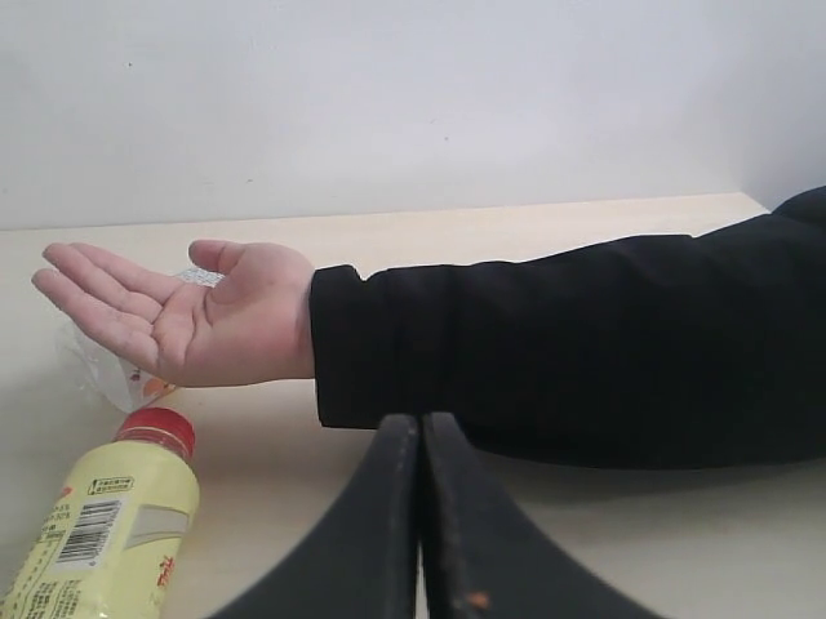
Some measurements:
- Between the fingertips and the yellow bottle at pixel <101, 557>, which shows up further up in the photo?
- the fingertips
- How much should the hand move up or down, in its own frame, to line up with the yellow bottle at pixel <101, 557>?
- down: 4.6 inches
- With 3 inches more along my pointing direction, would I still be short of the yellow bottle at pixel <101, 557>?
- yes
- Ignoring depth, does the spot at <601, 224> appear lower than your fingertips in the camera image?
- no
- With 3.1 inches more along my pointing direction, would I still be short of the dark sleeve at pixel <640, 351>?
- yes
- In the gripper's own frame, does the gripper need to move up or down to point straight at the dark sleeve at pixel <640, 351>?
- down
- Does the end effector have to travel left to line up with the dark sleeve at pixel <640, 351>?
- no
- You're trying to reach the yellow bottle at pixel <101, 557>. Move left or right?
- left
